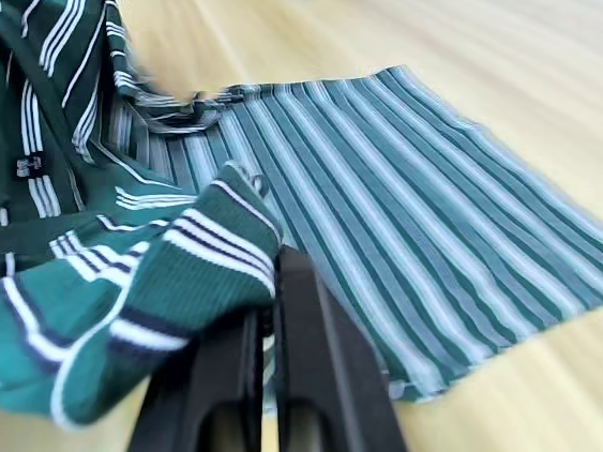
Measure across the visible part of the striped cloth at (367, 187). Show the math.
Physical size ≈ 30.0 cm
Opposite edges: (260, 86), (526, 338)
Apparent size = √((526 − 260)² + (338 − 86)²) = 366 px
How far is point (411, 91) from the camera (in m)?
0.337
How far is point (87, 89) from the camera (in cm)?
23.4
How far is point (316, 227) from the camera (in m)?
0.222
